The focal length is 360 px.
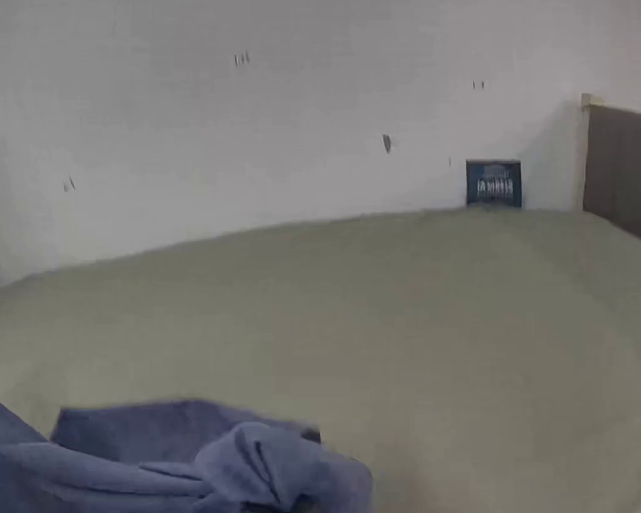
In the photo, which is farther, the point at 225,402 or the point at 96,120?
the point at 96,120

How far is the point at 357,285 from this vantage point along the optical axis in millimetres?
586

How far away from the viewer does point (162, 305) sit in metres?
0.626

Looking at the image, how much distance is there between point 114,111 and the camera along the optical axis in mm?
891

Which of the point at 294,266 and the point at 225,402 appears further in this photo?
the point at 294,266

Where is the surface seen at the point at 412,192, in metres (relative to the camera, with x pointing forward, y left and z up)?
(0.999, -0.259, 0.189)

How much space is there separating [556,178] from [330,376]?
3.271 ft

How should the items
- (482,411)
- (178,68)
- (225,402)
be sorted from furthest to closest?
(178,68)
(225,402)
(482,411)

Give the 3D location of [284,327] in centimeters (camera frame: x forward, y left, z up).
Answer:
(50.1, 5.1, -10.1)

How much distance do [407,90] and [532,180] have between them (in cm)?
45.3

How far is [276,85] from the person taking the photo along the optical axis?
88.9 centimetres

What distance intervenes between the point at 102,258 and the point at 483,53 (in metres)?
1.319

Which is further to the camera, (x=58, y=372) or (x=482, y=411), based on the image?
(x=58, y=372)

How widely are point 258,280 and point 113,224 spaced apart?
67.7 cm

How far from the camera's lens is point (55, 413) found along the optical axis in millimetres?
374

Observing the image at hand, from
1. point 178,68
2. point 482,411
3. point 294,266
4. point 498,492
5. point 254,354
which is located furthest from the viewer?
point 178,68

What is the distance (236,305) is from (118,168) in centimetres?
69.7

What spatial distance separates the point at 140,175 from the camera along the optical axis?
97.0cm

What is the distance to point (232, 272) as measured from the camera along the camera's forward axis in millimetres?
712

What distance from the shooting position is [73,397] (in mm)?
404

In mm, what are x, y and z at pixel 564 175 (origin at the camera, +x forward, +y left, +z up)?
(952, -752, 293)

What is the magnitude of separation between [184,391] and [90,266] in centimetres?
82.8

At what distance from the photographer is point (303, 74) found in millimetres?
879
